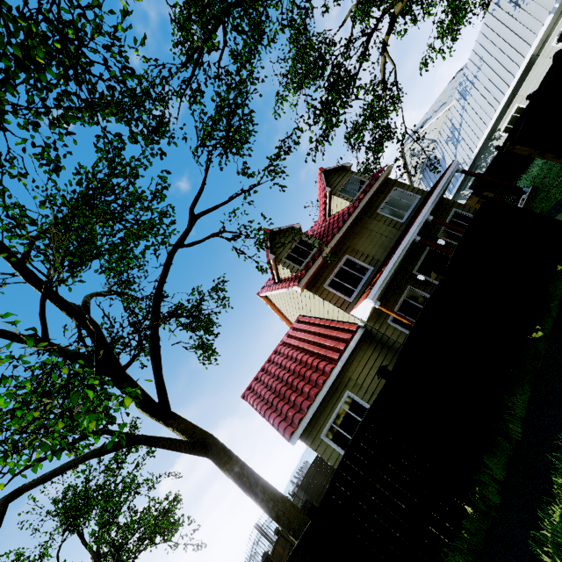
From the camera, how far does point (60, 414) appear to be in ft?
15.1

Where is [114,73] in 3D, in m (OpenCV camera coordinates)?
(-4.19, -5.23, 7.08)

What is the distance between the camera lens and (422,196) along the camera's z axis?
14.2m

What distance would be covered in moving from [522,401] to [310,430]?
7.35 metres

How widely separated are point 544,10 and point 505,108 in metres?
4.82

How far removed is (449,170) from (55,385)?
18.8 meters

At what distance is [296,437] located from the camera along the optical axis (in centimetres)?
1011

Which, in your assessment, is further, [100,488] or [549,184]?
[100,488]

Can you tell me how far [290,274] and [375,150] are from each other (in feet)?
25.5

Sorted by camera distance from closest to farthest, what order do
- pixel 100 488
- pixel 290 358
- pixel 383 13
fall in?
1. pixel 383 13
2. pixel 290 358
3. pixel 100 488

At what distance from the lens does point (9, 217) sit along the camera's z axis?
710 cm

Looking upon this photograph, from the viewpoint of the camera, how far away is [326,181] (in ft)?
50.9

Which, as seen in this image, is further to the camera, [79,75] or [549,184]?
[549,184]

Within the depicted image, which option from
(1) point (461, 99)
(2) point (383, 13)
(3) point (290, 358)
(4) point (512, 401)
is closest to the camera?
(4) point (512, 401)

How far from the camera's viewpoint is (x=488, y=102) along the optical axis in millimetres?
18438

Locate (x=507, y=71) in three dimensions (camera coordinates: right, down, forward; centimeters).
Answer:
(1339, -1236, 1658)

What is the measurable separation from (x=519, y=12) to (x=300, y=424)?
23.9 meters

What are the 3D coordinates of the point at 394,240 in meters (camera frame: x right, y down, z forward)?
(5.32, -1.91, 13.16)

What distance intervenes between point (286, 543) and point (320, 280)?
10494 millimetres

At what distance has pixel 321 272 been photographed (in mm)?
12766

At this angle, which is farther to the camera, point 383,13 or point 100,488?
point 100,488

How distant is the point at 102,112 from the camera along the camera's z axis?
8.62 m

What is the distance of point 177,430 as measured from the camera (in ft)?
27.9
